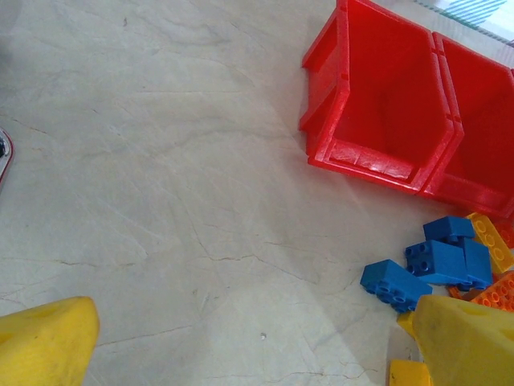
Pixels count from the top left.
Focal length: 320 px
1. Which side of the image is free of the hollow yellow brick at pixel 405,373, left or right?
left
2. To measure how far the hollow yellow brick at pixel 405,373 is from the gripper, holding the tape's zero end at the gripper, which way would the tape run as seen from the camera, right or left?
right
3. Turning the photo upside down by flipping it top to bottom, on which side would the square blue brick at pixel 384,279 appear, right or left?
right
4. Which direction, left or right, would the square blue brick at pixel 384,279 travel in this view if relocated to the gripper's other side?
left
